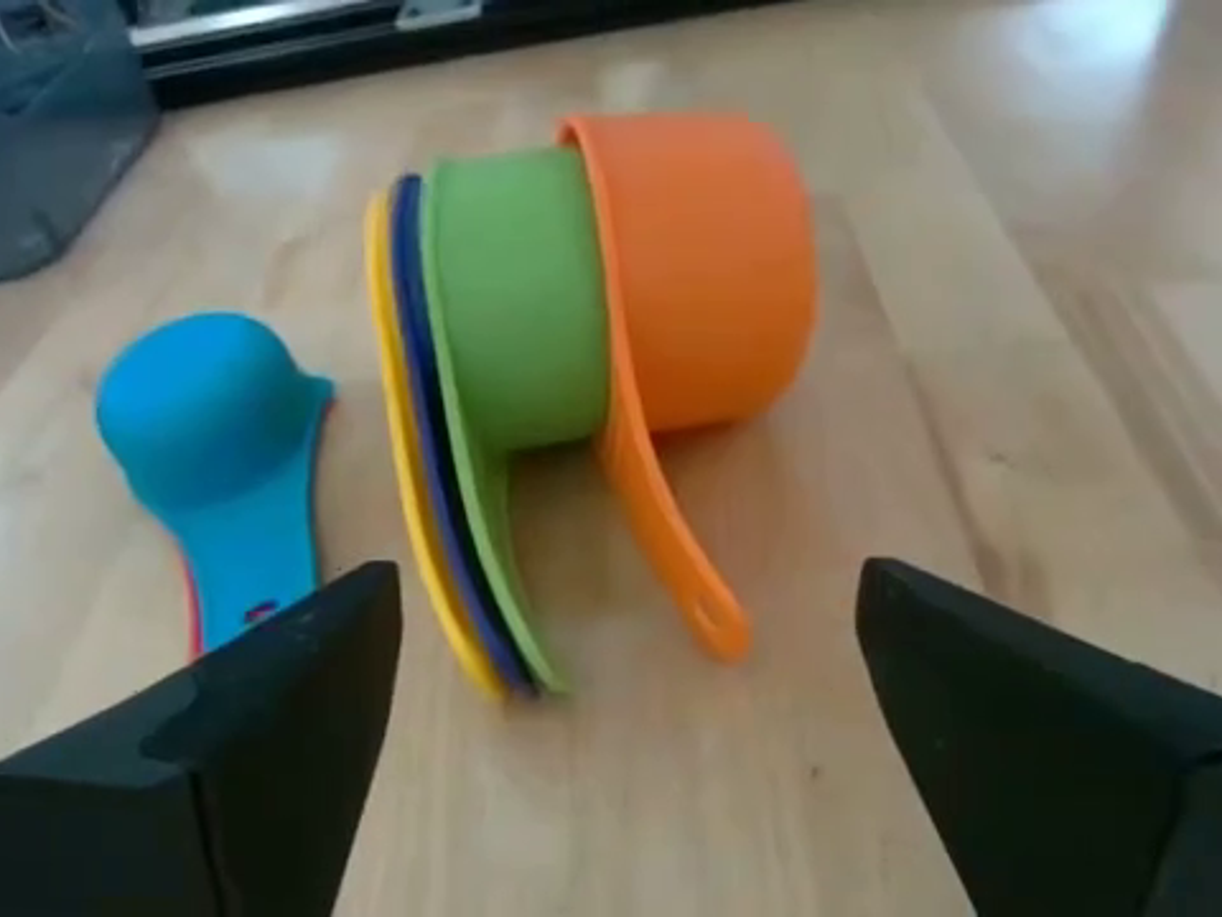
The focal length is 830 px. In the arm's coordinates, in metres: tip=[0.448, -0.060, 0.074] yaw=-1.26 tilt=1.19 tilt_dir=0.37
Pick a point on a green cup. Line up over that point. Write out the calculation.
Green cup: pixel (507, 212)
Spot straight below the gripper: (667, 850)
Error right in the image ≈ -0.019 m
Error up in the image ≈ 0.109 m
Image right, in the arm's axes = (cos(yaw), sin(yaw)) = (cos(-1.26), sin(-1.26)) = (0.306, -0.952)
Image up, in the arm's axes = (-sin(yaw), cos(yaw)) = (0.952, 0.306)
Move = error right × image right + error up × image up = -0.019 × (0.306, -0.952) + 0.109 × (0.952, 0.306) = (0.098, 0.051) m
New position = tip + move = (0.448, -0.060) + (0.098, 0.051) = (0.546, -0.009) m
Distance to move = √(0.098² + 0.051²) = 0.110 m
Lined up before the move (within 0.02 m)? 0.110 ≥ 0.02, so no
